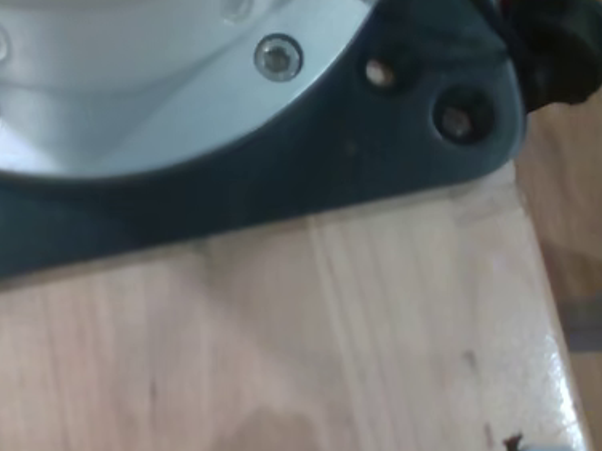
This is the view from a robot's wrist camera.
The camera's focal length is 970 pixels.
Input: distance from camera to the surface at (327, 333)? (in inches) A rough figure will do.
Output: 7
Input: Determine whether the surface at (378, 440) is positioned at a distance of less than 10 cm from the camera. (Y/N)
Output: N.
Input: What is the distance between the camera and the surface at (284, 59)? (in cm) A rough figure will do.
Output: 17
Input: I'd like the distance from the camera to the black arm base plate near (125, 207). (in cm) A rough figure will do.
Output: 17
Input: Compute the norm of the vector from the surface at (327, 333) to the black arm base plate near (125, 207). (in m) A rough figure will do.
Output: 0.04
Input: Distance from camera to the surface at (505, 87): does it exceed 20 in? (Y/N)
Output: N.
